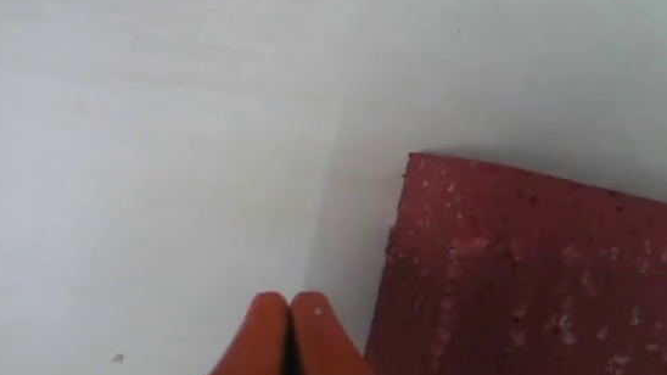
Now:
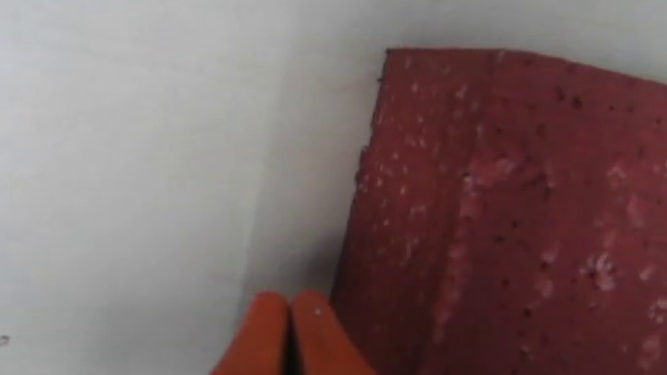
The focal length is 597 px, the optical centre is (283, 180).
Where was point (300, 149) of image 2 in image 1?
[341, 225]
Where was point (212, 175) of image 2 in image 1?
[274, 243]
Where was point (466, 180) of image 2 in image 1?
[451, 252]
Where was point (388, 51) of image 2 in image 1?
[410, 155]
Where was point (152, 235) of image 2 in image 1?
[229, 286]
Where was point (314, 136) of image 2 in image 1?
[352, 217]
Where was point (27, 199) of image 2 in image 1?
[144, 254]
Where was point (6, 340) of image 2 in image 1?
[121, 358]
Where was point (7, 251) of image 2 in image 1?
[128, 291]
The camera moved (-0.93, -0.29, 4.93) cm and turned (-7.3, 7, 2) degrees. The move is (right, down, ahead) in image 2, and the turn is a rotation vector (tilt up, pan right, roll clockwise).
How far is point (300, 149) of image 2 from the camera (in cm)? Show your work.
Match in image 1: (341, 225)
Lens distortion: small
Corrected for the turn = (341, 225) rotated by (7.3, -7, -2) degrees = (268, 148)
Disparity in x = 268 - 300 = -32 px
Pixels from centre = 268 - 283 = -15 px
Depth = (focal length · move right - pixels from centre · move ahead) / disparity = (597 · (-0.93) - (-15) · 4.93) / (-32) = (-555.21 - (-73.95)) / (-32) = -481.26 / (-32) = 15.0 cm
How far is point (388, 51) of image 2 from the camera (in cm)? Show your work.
Match in image 1: (410, 155)
Lens distortion: small
Corrected for the turn = (410, 155) rotated by (7.3, -7, -2) degrees = (334, 76)
Disparity in x = 334 - 388 = -54 px
Pixels from centre = 334 - 283 = 51 px
Depth = (focal length · move right - pixels from centre · move ahead) / disparity = (597 · (-0.93) - 51 · 4.93) / (-54) = (-555.21 - 251.43) / (-54) = -806.64 / (-54) = 14.9 cm
